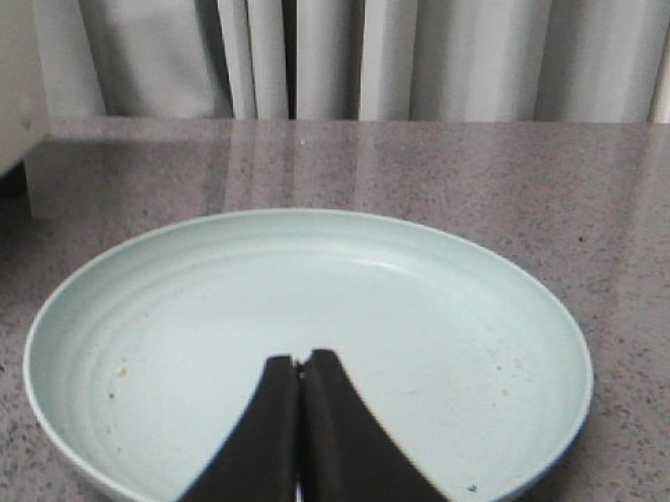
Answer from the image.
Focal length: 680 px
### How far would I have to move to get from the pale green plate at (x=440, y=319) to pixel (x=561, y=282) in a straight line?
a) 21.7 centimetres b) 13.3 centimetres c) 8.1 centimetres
c)

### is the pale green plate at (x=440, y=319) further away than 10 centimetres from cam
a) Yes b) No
a)

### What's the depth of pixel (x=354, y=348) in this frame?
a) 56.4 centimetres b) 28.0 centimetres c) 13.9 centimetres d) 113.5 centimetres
b)

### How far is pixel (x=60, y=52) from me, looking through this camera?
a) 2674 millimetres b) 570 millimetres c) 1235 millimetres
b)

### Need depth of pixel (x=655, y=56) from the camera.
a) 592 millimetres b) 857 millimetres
a)

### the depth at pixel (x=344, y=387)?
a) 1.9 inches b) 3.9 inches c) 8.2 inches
b)

